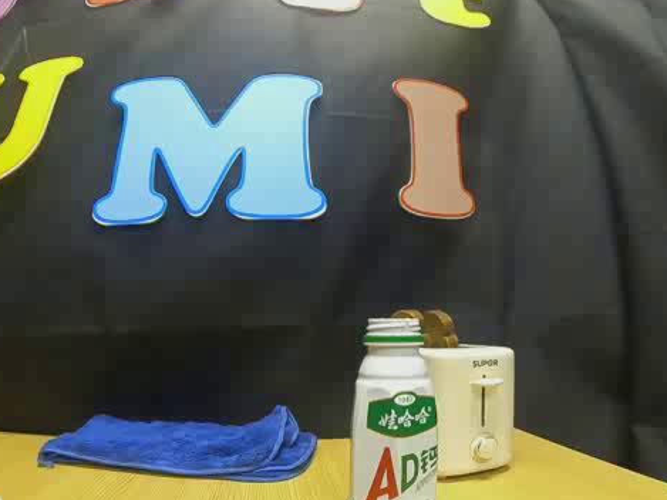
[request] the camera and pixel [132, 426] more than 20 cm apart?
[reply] Yes
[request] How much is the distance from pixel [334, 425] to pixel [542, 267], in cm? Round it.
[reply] 48
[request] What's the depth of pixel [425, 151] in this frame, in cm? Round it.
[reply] 78
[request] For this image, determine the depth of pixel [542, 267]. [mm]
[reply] 752
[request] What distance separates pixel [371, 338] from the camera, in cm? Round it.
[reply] 27
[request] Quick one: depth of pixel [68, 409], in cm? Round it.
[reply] 59
